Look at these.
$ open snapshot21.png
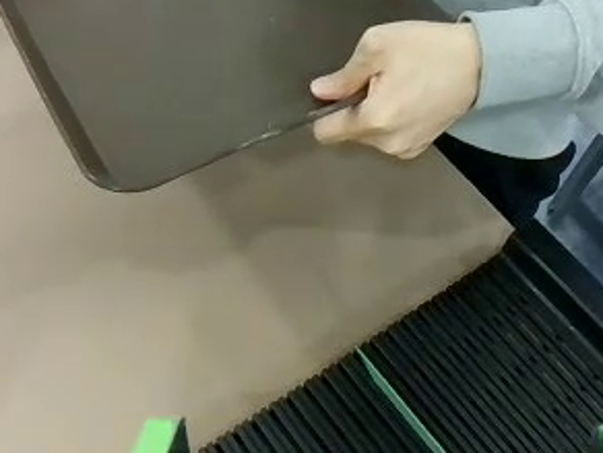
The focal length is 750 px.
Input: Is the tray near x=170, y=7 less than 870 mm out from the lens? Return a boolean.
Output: True
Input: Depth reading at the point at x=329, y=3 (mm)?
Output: 579 mm
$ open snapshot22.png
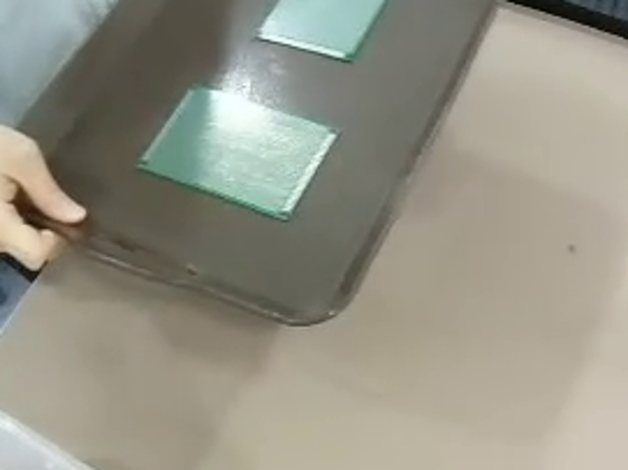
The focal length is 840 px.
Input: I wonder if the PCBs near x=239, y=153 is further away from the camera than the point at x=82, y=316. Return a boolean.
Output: False
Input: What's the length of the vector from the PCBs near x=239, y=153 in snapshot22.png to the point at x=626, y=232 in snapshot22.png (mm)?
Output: 343 mm
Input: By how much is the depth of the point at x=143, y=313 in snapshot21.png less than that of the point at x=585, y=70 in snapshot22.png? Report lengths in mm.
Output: 182 mm
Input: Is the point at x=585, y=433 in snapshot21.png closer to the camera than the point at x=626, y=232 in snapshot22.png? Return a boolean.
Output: True
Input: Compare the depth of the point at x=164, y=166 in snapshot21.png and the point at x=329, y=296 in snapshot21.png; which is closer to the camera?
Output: The point at x=164, y=166 in snapshot21.png
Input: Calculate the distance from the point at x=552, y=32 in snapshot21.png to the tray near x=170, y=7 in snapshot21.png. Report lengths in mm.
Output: 294 mm
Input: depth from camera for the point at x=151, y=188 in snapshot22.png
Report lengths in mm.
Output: 564 mm
